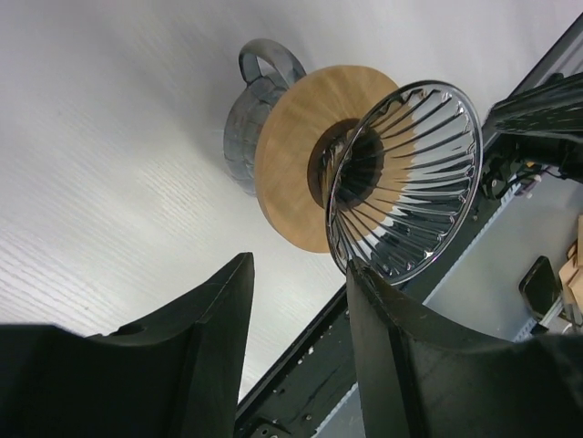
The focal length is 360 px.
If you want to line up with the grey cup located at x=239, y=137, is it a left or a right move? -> I'd say left.
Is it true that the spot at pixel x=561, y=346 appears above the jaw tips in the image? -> No.
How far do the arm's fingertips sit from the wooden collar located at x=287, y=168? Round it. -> It's 8 centimeters.
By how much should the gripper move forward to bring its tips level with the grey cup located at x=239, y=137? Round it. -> 16 centimeters or so.
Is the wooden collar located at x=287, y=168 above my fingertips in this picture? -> Yes.
